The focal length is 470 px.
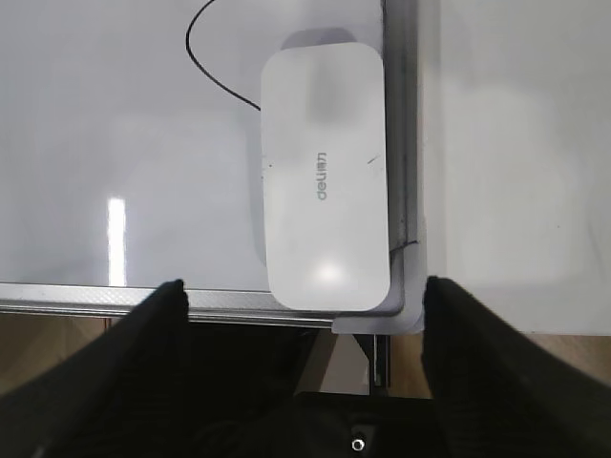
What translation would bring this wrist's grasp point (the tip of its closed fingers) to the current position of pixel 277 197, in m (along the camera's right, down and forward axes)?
(-0.014, -0.032, 0.108)

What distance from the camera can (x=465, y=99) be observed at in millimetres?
251

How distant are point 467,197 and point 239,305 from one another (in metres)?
0.140

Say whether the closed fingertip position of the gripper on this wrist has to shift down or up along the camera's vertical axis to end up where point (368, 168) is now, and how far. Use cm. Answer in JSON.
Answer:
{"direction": "up", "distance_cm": 4.6}

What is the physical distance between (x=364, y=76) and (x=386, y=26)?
44 mm

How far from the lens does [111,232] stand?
28.3 centimetres

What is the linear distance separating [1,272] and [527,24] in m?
0.339

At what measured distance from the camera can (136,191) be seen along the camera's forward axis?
27.9cm

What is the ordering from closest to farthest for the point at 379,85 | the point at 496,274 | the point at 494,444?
the point at 494,444 → the point at 379,85 → the point at 496,274

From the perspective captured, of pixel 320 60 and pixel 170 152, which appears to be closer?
pixel 320 60

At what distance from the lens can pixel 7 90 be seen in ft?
0.965

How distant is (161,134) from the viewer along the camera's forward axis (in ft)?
0.903

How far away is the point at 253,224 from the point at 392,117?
97 mm

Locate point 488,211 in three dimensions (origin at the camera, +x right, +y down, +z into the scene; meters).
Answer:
(0.097, 0.000, 0.252)

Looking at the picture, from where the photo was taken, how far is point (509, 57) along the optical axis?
24.7 cm

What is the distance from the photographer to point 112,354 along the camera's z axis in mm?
83

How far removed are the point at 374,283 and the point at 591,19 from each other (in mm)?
173

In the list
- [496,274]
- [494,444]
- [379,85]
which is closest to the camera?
[494,444]

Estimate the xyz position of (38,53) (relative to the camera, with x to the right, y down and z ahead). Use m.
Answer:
(-0.165, -0.096, 0.289)

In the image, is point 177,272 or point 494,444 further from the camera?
point 177,272

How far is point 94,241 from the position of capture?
285 millimetres

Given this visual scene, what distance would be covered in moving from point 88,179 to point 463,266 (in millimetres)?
225

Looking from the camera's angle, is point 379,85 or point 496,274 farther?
point 496,274

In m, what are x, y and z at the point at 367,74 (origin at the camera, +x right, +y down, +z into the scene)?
(0.029, -0.066, 0.226)

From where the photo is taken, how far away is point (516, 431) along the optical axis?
0.073 m

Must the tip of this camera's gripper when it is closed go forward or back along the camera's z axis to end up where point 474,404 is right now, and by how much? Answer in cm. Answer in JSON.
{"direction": "back", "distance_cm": 3.0}

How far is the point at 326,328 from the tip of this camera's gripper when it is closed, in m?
0.140
